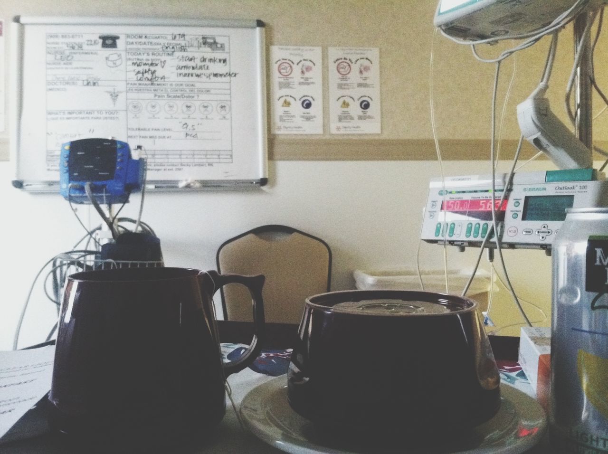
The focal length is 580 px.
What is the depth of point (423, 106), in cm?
211.6
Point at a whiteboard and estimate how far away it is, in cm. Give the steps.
Pixel: (142, 97)
Opposite edges: (13, 86), (264, 108)
Size in pixels = √((264 − 13)² + (108 − 86)²) = 252 px
True size ≈ 90.8 cm
Depth = focal length × true size / size in pixels = 580 × 90.8 / 252 = 209.0 cm
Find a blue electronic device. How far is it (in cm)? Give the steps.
Pixel: (99, 171)
Opposite edges: (60, 168), (143, 174)
Size in pixels = √((143 − 60)² + (174 − 168)²) = 83 px
True size ≈ 23.4 cm
Depth = focal length × true size / size in pixels = 580 × 23.4 / 83 = 163.5 cm
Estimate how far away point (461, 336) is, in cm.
73.0
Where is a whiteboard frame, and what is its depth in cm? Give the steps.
Pixel: (137, 21)
Opposite edges: (11, 83), (266, 108)
Size in pixels = √((266 − 11)² + (108 − 83)²) = 256 px
True size ≈ 91.6 cm
Depth = focal length × true size / size in pixels = 580 × 91.6 / 256 = 207.5 cm
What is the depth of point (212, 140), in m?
2.09
